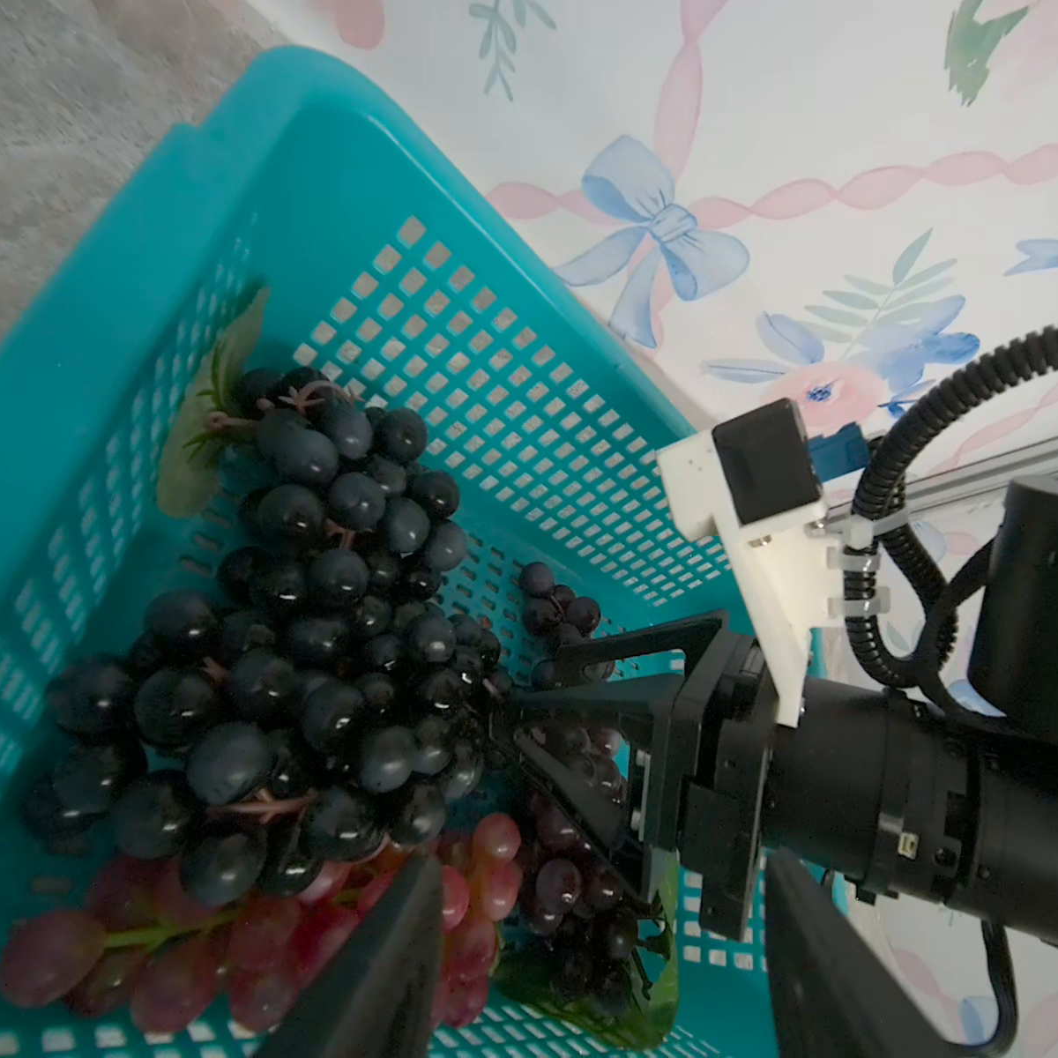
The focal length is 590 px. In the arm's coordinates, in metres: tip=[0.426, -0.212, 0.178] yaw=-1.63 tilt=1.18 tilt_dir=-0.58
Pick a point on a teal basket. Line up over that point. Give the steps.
Teal basket: at (4, 567)
Where the gripper would land: (288, 866)
Offset right in the picture: about -0.078 m
Offset up in the picture: about 0.039 m
Picture right, in the arm's axes = (cos(yaw), sin(yaw)) = (cos(-1.63), sin(-1.63)) = (-0.059, -0.998)
Picture up, in the arm's axes = (-sin(yaw), cos(yaw)) = (0.998, -0.059)
Move = offset right * picture right + offset up * picture up = -0.078 * (-0.059, -0.998) + 0.039 * (0.998, -0.059) = (0.044, 0.076) m
Goal = tip + move = (0.426, -0.212) + (0.044, 0.076) = (0.470, -0.136) m
Length of the move = sqrt(0.044^2 + 0.076^2) = 0.088 m
Lined up to begin with (within 0.02 m)? 0.088 >= 0.02, so no
